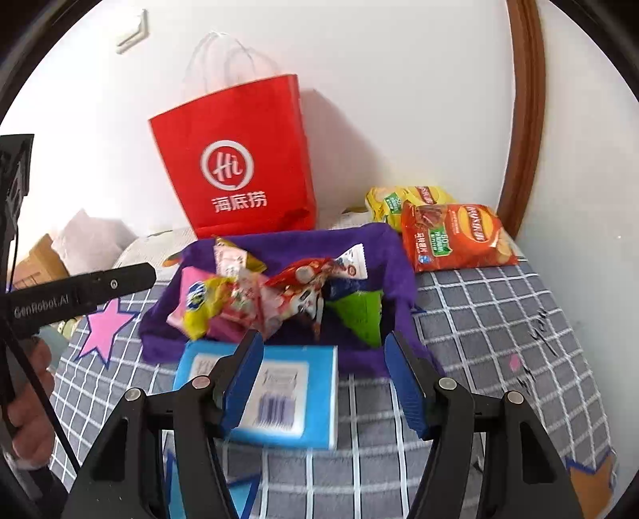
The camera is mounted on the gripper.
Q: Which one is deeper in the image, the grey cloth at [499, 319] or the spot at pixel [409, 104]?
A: spot at pixel [409, 104]
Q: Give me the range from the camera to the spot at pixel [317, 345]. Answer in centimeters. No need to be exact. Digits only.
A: 27
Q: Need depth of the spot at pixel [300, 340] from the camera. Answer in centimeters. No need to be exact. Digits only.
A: 28
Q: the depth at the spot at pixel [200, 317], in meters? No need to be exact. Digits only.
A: 0.26
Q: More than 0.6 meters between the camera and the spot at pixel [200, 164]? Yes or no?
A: no
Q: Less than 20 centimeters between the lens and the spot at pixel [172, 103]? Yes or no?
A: no
